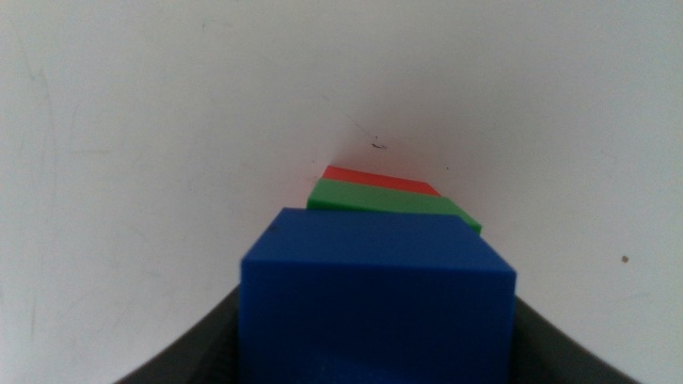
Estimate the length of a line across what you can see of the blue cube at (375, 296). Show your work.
Physical size: about 5.1 cm
Endpoints: (239, 296), (514, 296)
Apparent size = 514 - 239 = 275 px
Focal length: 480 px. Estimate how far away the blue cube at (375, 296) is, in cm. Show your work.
Distance = focal length * physical size / apparent size = 480 * 5.1 / 275 = 8.9 cm
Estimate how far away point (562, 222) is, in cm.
23.3
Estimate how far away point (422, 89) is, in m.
0.225
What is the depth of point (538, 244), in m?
0.235
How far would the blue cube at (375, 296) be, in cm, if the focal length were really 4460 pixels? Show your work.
Distance = focal length * physical size / apparent size = 4460 * 5.1 / 275 = 82.7 cm
